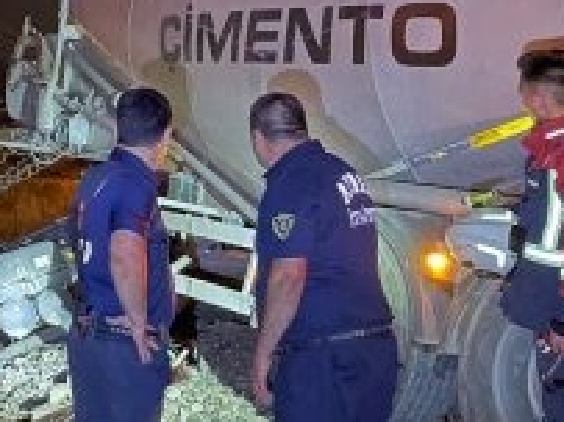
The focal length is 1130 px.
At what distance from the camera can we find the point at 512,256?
14.8ft

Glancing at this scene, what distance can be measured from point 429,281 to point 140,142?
2.03 m

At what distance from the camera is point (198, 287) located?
6.64 metres

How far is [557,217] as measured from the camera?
397cm

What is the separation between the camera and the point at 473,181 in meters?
5.18

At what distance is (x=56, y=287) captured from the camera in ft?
22.0

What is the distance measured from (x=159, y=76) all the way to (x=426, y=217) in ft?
7.72

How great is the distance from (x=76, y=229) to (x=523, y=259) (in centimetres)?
154

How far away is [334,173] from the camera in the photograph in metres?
3.66

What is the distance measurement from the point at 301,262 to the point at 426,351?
2109mm

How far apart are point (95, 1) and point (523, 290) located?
4.60m

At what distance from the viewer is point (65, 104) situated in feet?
27.0

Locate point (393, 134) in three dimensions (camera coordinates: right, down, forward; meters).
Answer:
(0.49, -0.35, 5.33)

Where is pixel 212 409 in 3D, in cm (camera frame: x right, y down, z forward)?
(-41, 113, 656)

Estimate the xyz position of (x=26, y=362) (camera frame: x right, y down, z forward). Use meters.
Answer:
(-1.82, 1.08, 7.93)

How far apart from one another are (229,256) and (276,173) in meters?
3.58

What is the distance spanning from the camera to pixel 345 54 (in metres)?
5.43

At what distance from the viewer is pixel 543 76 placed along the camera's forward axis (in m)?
3.92
